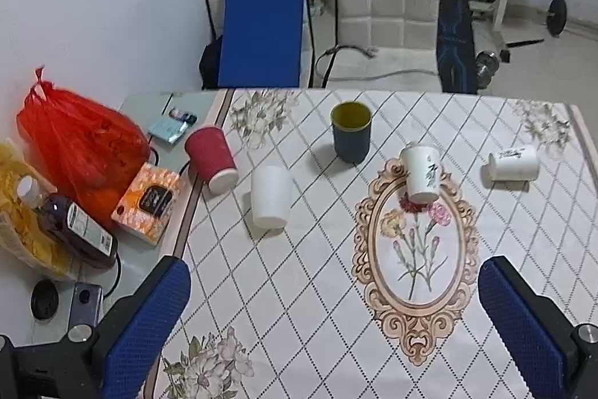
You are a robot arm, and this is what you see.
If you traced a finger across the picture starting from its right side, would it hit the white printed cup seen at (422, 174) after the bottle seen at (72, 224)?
no
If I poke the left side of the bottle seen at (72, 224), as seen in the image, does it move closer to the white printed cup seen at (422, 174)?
yes
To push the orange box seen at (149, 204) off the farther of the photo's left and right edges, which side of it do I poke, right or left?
left
